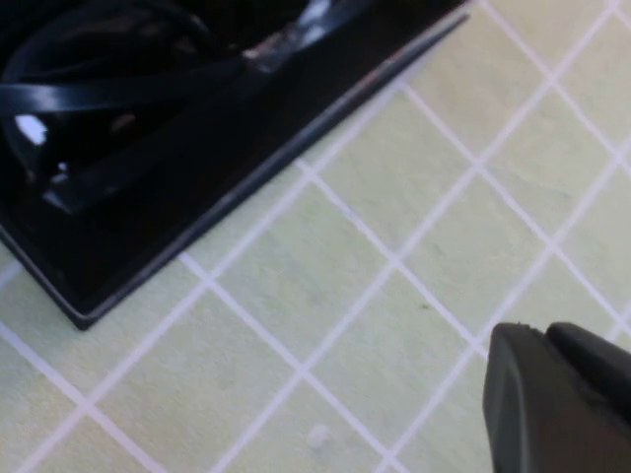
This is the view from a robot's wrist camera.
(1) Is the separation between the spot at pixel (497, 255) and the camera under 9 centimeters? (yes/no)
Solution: No.
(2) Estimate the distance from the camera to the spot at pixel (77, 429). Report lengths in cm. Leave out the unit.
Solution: 16.3
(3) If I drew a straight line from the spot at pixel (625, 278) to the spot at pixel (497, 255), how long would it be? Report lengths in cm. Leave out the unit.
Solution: 5.5
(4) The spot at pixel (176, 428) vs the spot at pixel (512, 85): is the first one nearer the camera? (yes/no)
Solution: Yes.
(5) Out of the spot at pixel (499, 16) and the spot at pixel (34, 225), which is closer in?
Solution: spot at pixel (34, 225)
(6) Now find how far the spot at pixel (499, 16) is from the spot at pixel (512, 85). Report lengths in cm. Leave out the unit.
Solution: 2.7
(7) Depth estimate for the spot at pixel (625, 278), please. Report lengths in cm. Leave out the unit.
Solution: 22.4
